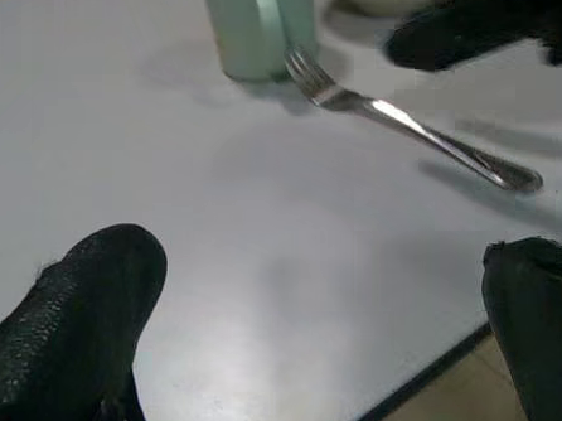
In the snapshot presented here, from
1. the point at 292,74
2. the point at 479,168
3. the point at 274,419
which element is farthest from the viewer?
the point at 292,74

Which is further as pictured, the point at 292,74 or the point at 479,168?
the point at 292,74

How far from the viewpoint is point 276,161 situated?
0.307m

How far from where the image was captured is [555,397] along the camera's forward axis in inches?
3.00

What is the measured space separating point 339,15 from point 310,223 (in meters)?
0.245

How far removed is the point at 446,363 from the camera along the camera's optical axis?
205 mm

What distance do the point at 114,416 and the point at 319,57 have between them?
353mm

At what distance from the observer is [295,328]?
0.224m

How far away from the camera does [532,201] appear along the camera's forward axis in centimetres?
25.5

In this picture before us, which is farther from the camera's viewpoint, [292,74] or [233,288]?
[292,74]

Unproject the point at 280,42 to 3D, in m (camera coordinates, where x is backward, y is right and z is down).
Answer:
(-0.337, 0.000, -0.111)

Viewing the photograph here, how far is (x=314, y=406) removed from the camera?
198 mm

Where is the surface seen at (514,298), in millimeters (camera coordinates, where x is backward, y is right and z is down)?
(-88, 40, 15)

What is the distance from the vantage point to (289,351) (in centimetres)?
21.7

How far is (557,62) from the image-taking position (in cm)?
20.8

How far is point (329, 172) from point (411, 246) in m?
0.071

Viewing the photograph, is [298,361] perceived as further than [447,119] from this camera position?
No

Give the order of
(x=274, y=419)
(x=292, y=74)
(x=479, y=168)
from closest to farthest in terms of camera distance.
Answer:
1. (x=274, y=419)
2. (x=479, y=168)
3. (x=292, y=74)

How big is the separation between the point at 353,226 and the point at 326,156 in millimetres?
59

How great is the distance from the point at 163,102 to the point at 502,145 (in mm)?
233

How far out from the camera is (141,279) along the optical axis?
0.294 ft

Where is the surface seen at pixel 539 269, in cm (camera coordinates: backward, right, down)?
(-8.2, 4.2, 0.9)

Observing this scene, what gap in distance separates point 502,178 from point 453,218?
0.122ft
